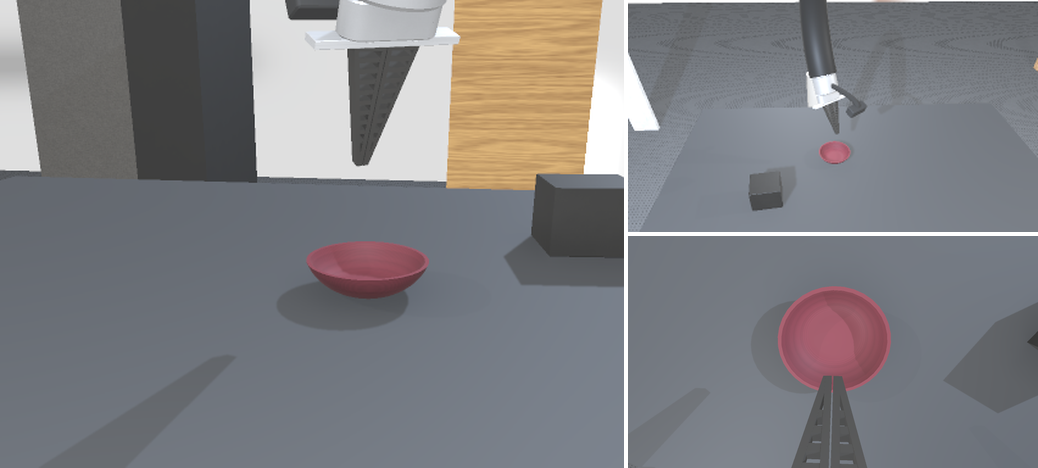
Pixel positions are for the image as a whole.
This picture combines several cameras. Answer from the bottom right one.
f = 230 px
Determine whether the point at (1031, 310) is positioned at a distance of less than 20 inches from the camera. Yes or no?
Yes.
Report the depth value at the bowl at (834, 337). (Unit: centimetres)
21.2 centimetres.
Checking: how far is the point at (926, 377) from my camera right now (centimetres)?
23.4 centimetres.
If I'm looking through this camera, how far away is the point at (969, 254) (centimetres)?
19.0 centimetres.
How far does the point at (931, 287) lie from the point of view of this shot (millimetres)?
200 millimetres.
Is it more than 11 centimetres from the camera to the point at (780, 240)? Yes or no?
Yes.
